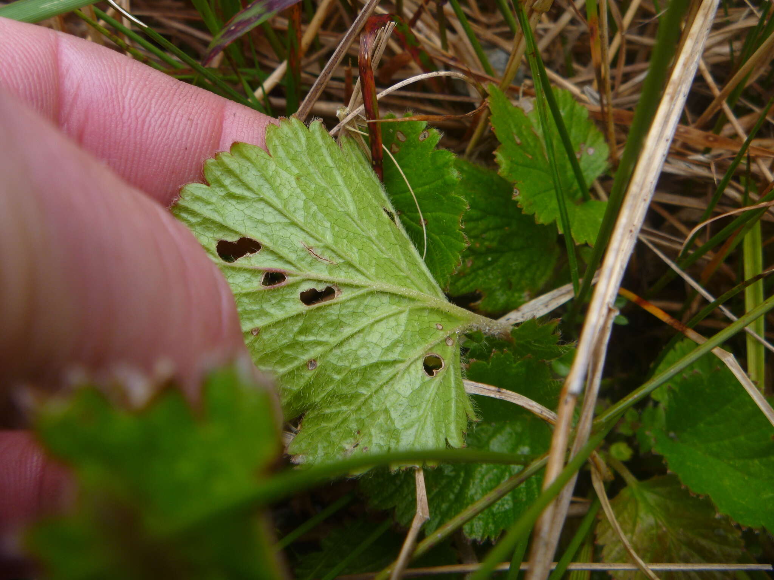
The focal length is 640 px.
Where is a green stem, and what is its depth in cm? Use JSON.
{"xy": [754, 301], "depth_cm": 8.7}
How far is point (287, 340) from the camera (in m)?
0.071
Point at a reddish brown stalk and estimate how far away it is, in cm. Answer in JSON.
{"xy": [372, 87], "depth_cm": 7.5}
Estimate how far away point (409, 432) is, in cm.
7.0
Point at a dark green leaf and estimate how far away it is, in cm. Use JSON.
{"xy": [428, 193], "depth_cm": 7.9}
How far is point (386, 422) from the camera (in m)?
0.071
